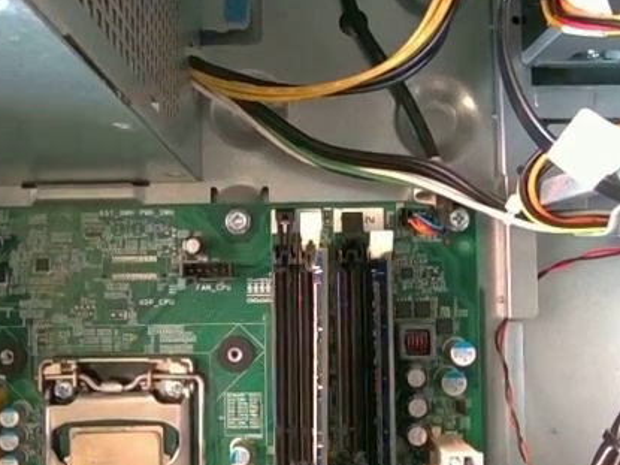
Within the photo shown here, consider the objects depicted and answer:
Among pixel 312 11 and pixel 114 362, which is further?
pixel 312 11

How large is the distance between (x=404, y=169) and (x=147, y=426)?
0.382 ft

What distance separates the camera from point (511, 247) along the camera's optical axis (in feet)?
0.668

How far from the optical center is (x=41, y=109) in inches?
4.56

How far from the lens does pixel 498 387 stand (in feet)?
0.667

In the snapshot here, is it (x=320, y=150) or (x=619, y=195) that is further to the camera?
(x=320, y=150)

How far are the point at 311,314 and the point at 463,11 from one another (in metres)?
0.121

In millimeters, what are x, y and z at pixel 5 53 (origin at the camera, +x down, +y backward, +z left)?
(-26, -86, 45)

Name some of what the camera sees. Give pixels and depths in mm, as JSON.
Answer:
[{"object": "green mainboard", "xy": [109, 280], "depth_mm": 193}]

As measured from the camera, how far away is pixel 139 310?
192 mm

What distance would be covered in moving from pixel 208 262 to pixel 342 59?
0.282 feet

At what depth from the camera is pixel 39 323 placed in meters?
0.190

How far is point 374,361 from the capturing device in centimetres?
17.5

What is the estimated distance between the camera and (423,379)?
183mm

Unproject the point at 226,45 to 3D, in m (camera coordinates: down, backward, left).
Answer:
(-0.066, -0.211, 0.030)

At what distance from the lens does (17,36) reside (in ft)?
0.264

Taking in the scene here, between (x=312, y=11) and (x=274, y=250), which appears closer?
(x=274, y=250)

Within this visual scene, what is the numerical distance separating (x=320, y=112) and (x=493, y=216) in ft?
0.227
